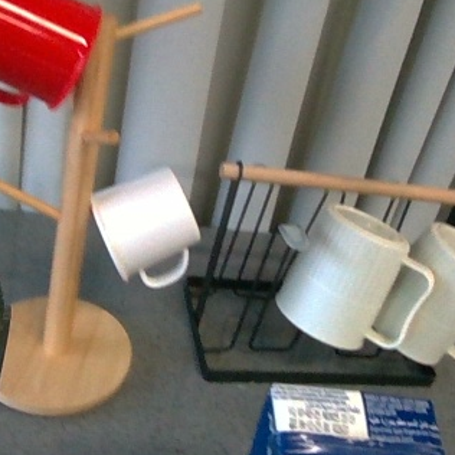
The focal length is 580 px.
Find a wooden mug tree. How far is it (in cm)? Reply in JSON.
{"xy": [69, 349], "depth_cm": 48.1}
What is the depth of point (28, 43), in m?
0.34
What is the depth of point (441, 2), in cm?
61.8
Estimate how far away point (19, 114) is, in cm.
62.2
